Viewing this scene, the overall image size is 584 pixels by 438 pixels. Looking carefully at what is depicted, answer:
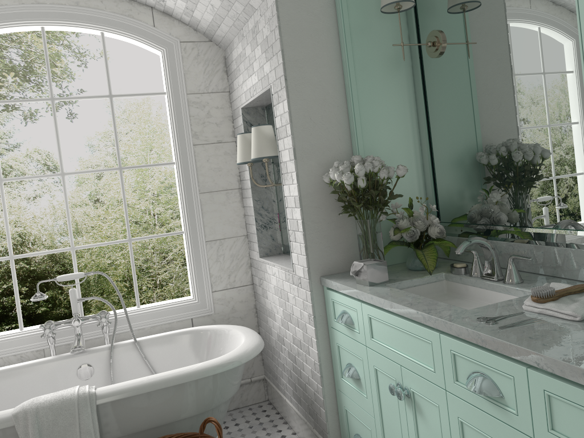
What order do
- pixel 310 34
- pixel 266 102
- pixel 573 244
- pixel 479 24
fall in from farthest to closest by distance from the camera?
pixel 266 102
pixel 310 34
pixel 479 24
pixel 573 244

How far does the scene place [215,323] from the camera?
12.6ft

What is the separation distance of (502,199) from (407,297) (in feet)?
2.42

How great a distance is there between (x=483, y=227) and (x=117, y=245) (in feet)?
23.1

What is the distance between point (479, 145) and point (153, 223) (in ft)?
22.8

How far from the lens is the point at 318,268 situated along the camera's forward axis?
2.81m

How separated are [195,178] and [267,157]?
94 centimetres

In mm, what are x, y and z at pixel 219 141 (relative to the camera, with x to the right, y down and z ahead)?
(-554, -427, 3849)

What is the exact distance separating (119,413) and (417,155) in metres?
2.15

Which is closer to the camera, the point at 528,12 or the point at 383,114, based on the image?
the point at 528,12

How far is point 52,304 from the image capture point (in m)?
8.07

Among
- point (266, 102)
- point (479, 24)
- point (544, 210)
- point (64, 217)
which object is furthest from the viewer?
point (64, 217)

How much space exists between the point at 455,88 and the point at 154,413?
7.66ft

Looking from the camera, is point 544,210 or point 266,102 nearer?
point 544,210

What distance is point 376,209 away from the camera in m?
2.63

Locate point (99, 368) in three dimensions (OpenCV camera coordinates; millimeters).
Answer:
(-1243, 1104, 3263)

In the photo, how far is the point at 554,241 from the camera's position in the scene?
2165 millimetres

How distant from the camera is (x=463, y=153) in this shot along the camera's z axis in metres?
2.66

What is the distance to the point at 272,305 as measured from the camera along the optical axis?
351 cm

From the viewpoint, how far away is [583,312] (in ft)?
5.25

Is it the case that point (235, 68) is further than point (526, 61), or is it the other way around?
point (235, 68)

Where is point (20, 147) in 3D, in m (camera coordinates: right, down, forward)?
(-4.26, -0.79, 7.92)

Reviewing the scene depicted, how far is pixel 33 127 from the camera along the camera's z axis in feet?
26.2
